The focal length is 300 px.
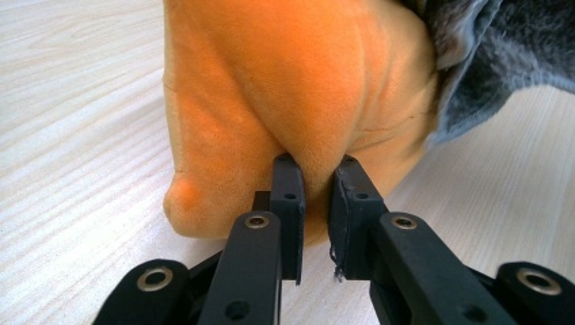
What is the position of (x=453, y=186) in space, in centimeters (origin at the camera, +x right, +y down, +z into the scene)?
(10.7, 1.5, 18.9)

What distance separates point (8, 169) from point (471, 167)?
27.0 centimetres

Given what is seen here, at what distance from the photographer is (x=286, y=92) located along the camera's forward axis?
3.76 inches

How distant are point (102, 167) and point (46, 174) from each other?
2.5 cm

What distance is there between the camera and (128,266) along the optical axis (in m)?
0.13

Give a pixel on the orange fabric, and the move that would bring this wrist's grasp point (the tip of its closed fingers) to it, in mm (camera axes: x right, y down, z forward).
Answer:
[299, 102], offset (-6, -27, -18)

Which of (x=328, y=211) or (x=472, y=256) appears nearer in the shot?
(x=328, y=211)

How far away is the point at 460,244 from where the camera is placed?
0.540ft

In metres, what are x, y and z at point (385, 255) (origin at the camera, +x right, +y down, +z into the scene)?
(0.022, 0.021, 0.066)

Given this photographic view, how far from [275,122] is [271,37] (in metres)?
0.03

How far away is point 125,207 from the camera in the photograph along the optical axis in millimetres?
143

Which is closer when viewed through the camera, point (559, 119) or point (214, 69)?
point (214, 69)

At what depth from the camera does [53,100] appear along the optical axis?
6.76 inches

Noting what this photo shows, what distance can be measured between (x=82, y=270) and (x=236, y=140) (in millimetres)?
95

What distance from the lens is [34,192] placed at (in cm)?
13.9

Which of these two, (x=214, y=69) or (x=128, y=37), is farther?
(x=128, y=37)

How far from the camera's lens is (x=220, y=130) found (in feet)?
0.30

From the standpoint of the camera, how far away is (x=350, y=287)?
0.14 meters
